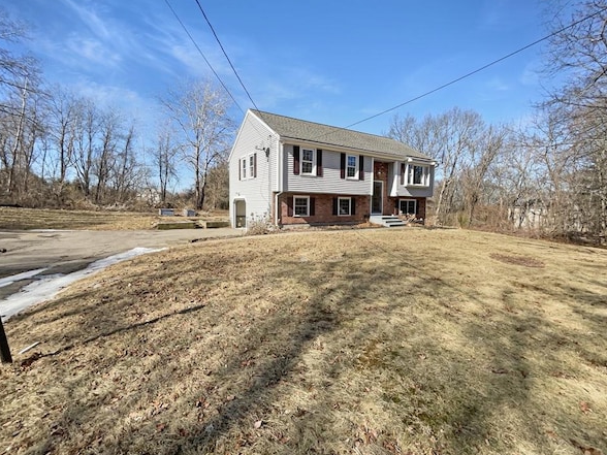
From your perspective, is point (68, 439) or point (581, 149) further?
point (581, 149)

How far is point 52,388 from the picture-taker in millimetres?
2233

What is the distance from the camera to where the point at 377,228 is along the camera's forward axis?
1517cm

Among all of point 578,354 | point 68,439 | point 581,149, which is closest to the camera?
point 68,439

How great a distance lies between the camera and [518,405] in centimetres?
199

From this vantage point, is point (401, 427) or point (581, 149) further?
point (581, 149)

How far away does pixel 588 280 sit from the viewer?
548 cm

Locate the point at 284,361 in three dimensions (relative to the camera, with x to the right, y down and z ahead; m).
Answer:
(-0.18, 1.29, 2.54)

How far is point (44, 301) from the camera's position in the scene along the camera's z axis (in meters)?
4.22

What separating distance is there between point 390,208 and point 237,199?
34.9 ft

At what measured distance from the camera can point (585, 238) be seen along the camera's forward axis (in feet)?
40.6

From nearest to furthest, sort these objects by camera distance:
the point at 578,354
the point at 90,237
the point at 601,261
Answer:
the point at 578,354 < the point at 601,261 < the point at 90,237

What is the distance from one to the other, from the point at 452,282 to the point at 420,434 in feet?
12.7

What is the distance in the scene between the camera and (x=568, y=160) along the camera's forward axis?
1061 cm

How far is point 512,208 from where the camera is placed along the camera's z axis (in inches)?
675

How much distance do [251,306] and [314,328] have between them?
1.08m

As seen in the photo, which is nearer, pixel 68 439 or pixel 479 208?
pixel 68 439

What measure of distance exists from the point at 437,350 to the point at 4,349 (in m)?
4.21

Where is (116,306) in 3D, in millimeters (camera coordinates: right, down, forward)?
(-2668, 1128, 3809)

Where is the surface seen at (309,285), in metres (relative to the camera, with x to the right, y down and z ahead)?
(0.11, 1.02, 4.64)

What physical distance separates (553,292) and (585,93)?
24.4ft

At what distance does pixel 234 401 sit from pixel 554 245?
1455cm

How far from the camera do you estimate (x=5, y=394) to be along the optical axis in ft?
7.11
